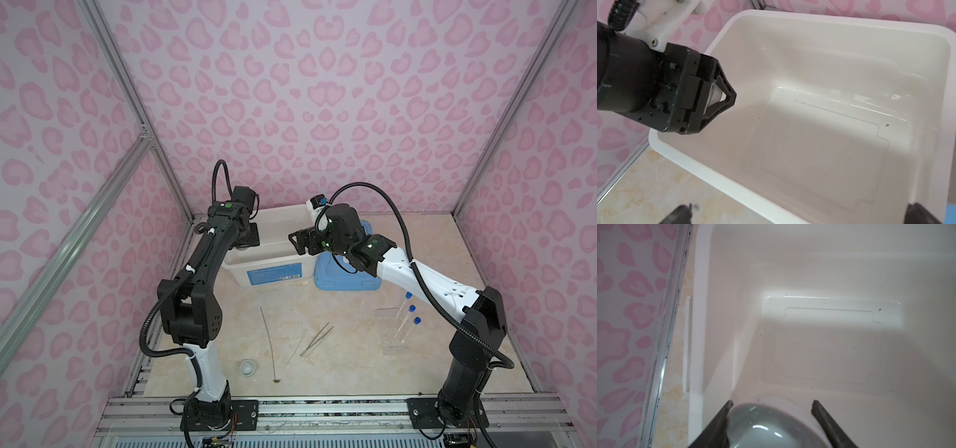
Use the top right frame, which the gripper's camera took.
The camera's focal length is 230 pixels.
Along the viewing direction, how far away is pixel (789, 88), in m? 0.472m from the camera.
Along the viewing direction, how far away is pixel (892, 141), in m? 0.353m from the camera.
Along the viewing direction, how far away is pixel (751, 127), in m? 0.460m from the camera.
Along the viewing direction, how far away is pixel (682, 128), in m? 0.203m from the camera.
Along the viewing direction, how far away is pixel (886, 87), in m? 0.328m from the camera.
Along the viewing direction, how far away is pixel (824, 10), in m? 0.543m from the camera.
